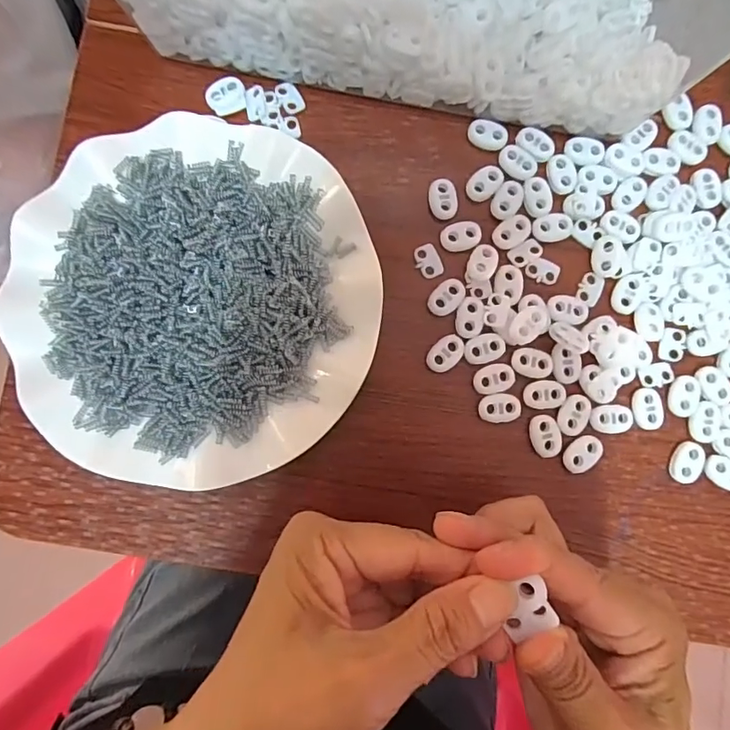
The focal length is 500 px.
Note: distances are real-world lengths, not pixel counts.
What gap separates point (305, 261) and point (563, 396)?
157mm

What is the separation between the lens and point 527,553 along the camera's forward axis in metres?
0.174

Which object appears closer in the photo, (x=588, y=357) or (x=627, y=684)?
(x=627, y=684)

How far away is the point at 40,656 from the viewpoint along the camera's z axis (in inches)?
15.61

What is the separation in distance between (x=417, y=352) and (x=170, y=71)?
0.716 feet

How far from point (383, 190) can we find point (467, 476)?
16.9 cm

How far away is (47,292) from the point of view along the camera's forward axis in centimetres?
25.3

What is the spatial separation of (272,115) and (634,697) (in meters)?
0.323

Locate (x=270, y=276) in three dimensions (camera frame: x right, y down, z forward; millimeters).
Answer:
(-49, -46, 257)

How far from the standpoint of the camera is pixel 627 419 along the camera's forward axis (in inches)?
10.59

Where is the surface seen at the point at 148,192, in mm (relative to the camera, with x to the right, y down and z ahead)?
(-114, -91, 261)

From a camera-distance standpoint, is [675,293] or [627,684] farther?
[675,293]

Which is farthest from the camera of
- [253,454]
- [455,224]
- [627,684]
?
[455,224]

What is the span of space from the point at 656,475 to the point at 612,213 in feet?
0.488

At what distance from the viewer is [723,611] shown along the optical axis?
26.8 centimetres

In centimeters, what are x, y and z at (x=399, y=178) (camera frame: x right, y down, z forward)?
(2.0, -10.8, 28.8)

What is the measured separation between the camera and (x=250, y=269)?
257 mm

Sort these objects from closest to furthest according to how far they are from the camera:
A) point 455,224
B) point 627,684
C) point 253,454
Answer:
point 627,684 < point 253,454 < point 455,224

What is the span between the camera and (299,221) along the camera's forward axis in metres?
0.262

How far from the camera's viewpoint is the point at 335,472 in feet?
0.884

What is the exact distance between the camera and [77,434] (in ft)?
0.805

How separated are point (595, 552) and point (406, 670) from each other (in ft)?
0.520
